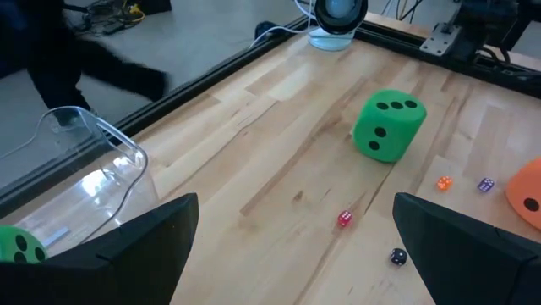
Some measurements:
Q1. will need to grip the green die at (x=393, y=113), how wide is it
Use inches. A rough figure will do. Return JSON.
A1. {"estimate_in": 3}

Q2. what's the real distance the green die at (x=393, y=113) to the orange-red die at (x=444, y=183)
Use inches. A rough figure will do. Return JSON.
A2. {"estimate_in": 5}

Q3. Where along the depth axis is the green die at (x=393, y=113), counting from the camera in inches? A rough figure will do. Return JSON.
A3. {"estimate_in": 15}

